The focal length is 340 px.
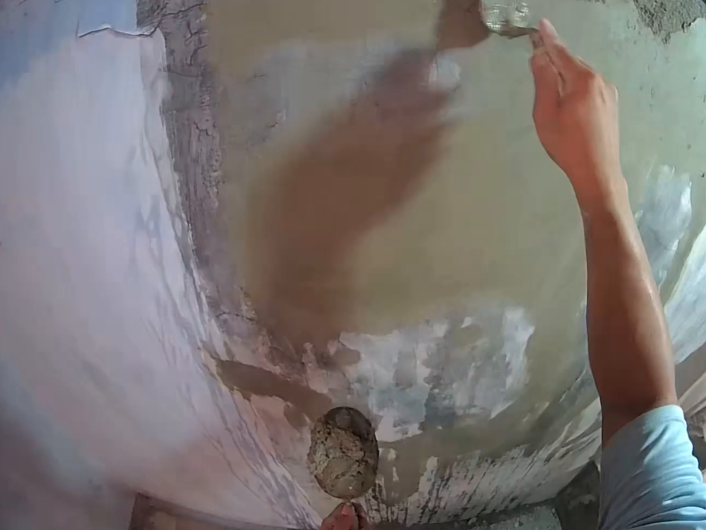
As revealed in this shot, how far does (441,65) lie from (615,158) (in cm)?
21.5

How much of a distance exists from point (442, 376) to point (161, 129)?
65.1 centimetres

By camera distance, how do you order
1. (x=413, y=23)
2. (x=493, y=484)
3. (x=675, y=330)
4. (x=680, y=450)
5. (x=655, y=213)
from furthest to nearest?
(x=493, y=484), (x=675, y=330), (x=655, y=213), (x=413, y=23), (x=680, y=450)

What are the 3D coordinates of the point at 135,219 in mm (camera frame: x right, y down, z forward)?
(-346, -65, 440)

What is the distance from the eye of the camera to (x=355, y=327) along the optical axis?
55.6cm

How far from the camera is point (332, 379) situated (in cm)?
64.4

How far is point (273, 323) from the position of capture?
55.6 centimetres

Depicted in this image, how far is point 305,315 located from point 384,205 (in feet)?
0.756

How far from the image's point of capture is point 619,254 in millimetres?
214

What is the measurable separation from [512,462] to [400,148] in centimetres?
115.0

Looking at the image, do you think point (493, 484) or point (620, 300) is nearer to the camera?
point (620, 300)

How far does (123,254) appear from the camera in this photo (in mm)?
483

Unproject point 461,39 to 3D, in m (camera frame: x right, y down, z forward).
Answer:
(0.110, -0.254, 0.297)

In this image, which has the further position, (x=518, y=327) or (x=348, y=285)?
(x=518, y=327)

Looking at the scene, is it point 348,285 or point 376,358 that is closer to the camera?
point 348,285

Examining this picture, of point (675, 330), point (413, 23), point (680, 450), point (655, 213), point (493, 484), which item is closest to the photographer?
point (680, 450)

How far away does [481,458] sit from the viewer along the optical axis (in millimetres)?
898

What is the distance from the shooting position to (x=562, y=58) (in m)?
0.202

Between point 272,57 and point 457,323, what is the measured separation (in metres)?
0.494

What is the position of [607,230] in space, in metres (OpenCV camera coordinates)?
(0.210, -0.029, 0.218)

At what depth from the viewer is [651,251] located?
0.448 meters

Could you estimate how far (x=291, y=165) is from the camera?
1.294 ft

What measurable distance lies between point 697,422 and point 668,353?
6.593ft
